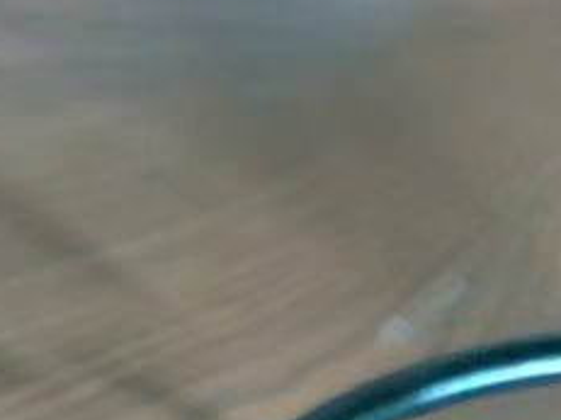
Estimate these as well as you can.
For this image, determine the depth of the spot at pixel x=270, y=32. No need to be exact. Spell it out.
Answer: Four hundred fifty millimetres.
From where the camera sits, does the spot at pixel x=265, y=224 lie nearer than the spot at pixel x=10, y=302?
Answer: No.
From this vantage point, how far off is the spot at pixel x=239, y=292? No need to be exact. Spell it out.
Answer: Three hundred forty-three millimetres.
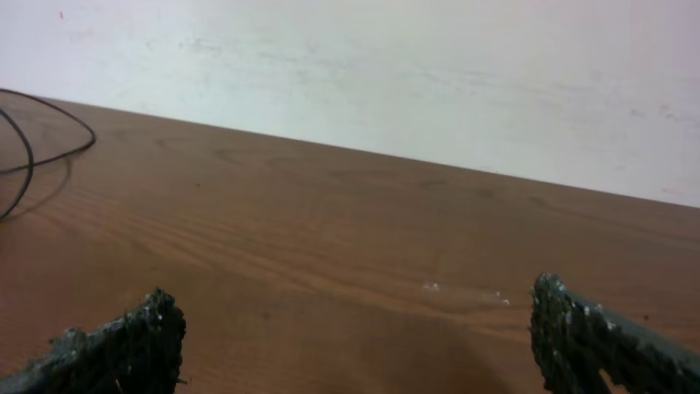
For this image, determine the depth of the spot at pixel x=18, y=263. No need to be exact. Spell it out.
Answer: Three hundred thirty-eight millimetres.
From where the camera sits, does the spot at pixel x=677, y=196 lie nearer than the spot at pixel x=191, y=257?
Answer: No.
From this vantage point, how far off is the spot at pixel x=652, y=53? No need to be exact. Spell it out.
Answer: Four hundred seventy-one millimetres.
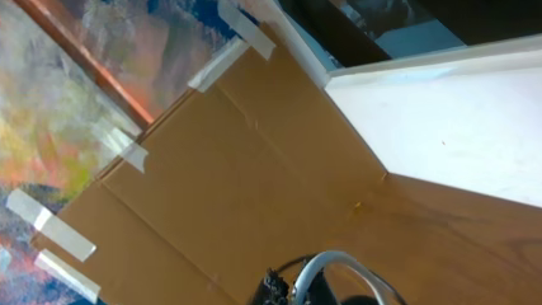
For this image, determine the depth of the spot at pixel x=150, y=268. No need to be exact. Spell it out.
Answer: One thousand ninety-two millimetres.
From where the camera sits, does the spot at pixel x=170, y=191 lie nearer than the spot at pixel x=427, y=258?
Answer: No.
From this vantage point, how far off is the spot at pixel x=146, y=209? No need to be exact. Spell it out.
Answer: One thousand seventy-five millimetres.
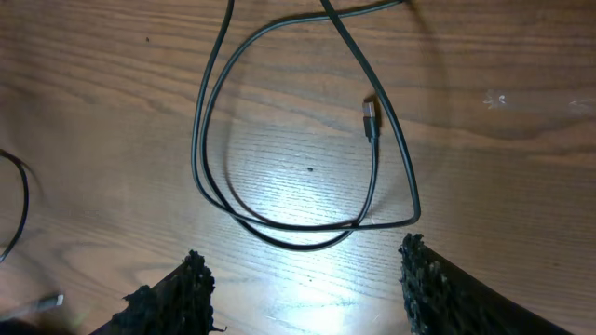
For this image, determine the depth of the spot at pixel x=169, y=33. No need to be exact. Spell it out.
Answer: Two hundred seventy-nine millimetres.
From where the camera sits, does the spot at pixel x=229, y=18 lie nearer than the spot at pixel x=180, y=218?
Answer: Yes.
From this vantage point, how far off is the spot at pixel x=230, y=311? No need to be exact. Spell it out.
Answer: Three hundred seventy-two millimetres.
